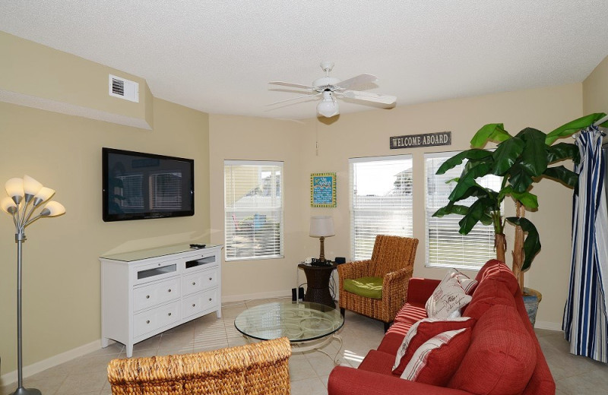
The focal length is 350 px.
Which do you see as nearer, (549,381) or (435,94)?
(549,381)

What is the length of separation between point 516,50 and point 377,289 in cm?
265

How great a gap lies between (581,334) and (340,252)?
2892 mm

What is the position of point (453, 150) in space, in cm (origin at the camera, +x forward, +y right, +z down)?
(450, 190, -60)

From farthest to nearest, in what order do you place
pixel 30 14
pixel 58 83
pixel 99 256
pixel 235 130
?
pixel 235 130 > pixel 99 256 > pixel 58 83 > pixel 30 14

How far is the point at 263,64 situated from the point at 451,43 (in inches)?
64.8

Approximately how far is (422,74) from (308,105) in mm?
1545

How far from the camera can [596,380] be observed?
291cm

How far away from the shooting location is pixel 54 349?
10.7 feet

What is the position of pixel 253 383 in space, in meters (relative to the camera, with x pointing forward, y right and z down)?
(1.25, -0.18, 0.66)

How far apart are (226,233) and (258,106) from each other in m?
1.88

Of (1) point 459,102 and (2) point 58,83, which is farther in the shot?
(1) point 459,102

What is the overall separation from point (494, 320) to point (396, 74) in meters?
2.71

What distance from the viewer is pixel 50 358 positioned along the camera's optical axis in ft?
10.5

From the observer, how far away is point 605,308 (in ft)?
9.59

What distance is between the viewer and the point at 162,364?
1.16 metres

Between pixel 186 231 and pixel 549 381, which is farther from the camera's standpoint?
pixel 186 231

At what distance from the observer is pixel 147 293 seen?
11.6 ft

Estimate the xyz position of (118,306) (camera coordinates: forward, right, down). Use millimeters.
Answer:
(3479, -1832, 1075)

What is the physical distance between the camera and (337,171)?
5289 millimetres

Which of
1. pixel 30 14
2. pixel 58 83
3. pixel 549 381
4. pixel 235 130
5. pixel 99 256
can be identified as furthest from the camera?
pixel 235 130

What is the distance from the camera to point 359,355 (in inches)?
133

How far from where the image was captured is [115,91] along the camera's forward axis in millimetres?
3449
